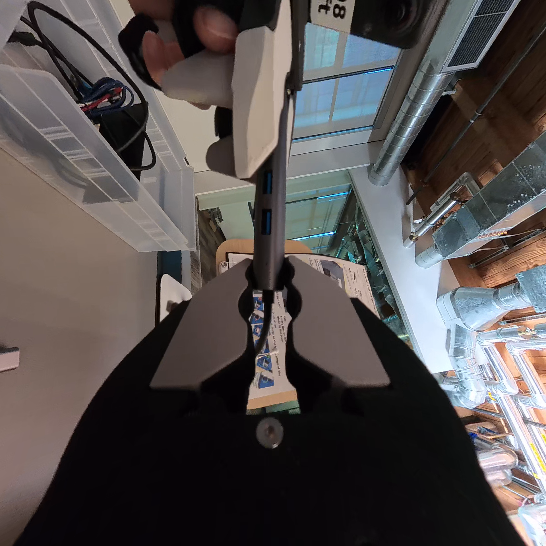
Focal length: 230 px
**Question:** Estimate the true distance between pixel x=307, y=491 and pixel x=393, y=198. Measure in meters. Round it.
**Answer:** 3.8

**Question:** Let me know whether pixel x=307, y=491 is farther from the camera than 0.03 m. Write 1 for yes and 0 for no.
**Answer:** 1

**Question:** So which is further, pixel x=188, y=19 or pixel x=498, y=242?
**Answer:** pixel x=498, y=242

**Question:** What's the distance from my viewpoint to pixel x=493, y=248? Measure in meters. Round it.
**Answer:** 2.5

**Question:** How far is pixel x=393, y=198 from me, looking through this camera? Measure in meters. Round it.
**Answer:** 3.3

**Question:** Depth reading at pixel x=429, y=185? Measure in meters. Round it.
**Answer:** 3.3

